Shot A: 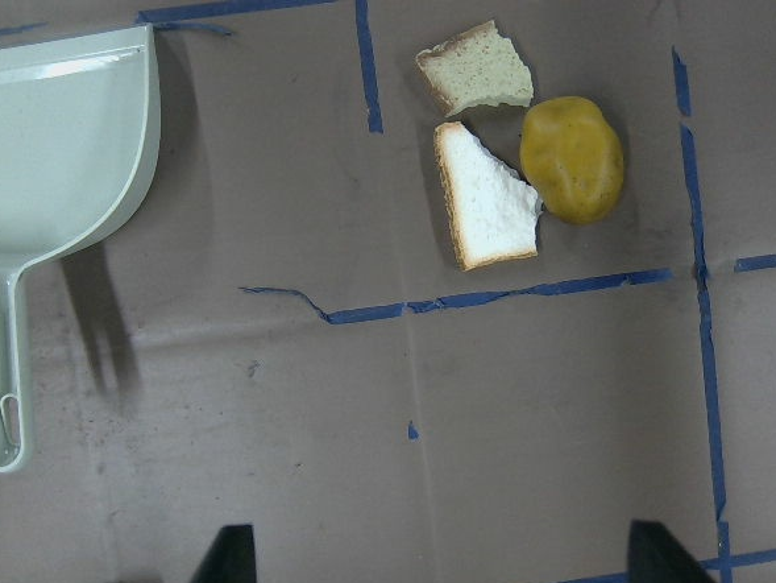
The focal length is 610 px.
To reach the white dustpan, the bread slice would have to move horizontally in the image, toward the left.
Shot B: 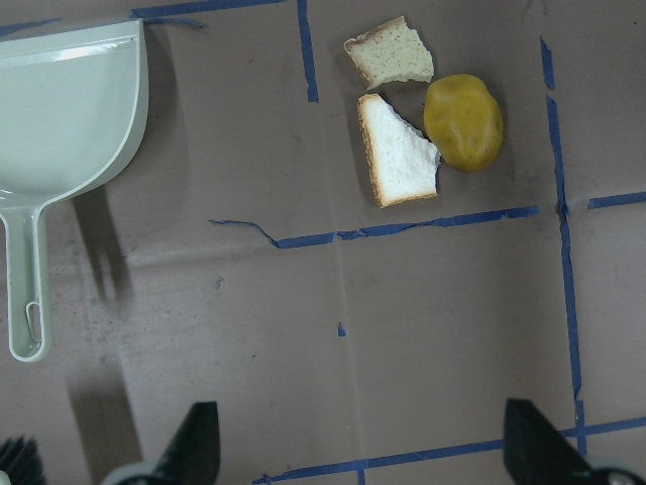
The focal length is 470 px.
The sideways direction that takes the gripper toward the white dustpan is left.
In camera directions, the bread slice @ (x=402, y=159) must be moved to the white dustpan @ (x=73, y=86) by 317 millimeters left, 69 millimeters up and 4 millimeters back.
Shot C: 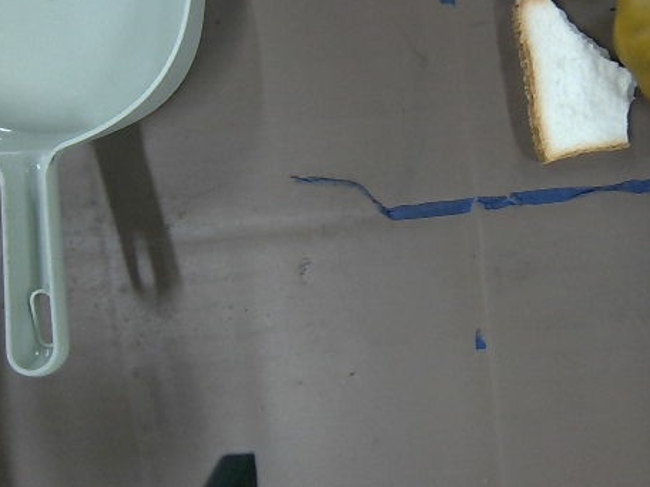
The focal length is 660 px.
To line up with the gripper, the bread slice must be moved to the left in this image.
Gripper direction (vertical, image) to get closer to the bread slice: up.
